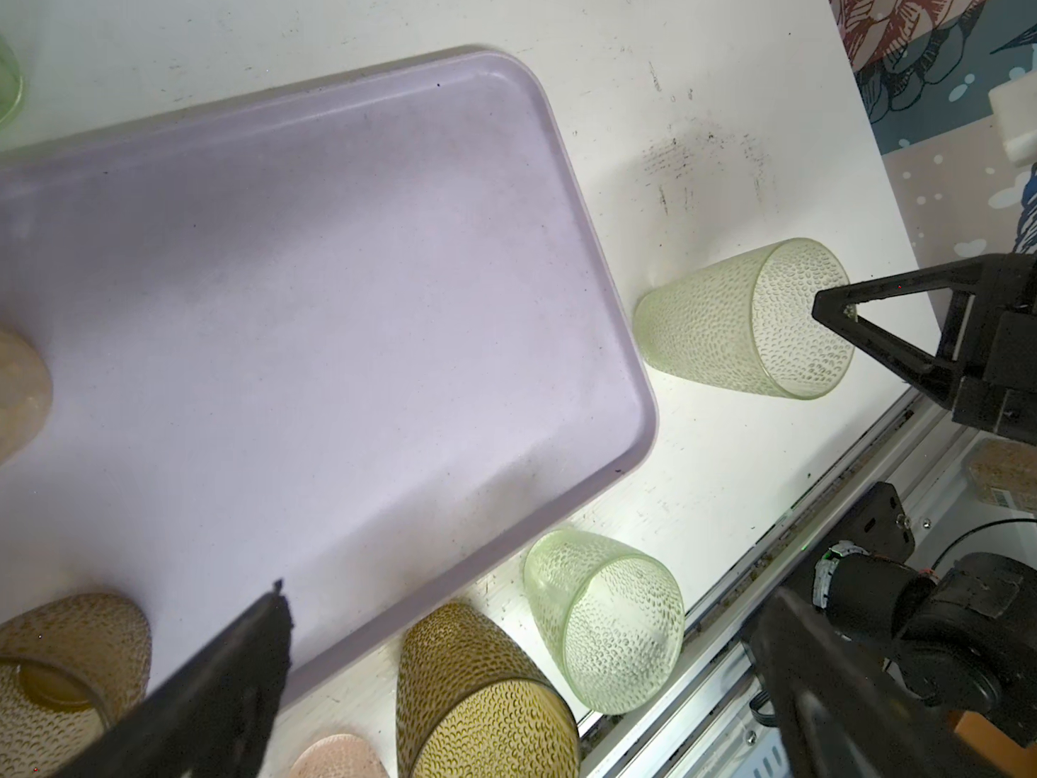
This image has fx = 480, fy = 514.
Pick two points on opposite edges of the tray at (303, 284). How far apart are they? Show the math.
Physical size ≈ 28.1 cm
Edges: (157, 118), (295, 697)
Size in the image = √((295 - 157)² + (697 - 118)²) = 595 px
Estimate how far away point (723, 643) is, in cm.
36.2
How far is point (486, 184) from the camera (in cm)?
29.9
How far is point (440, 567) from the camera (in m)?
0.282
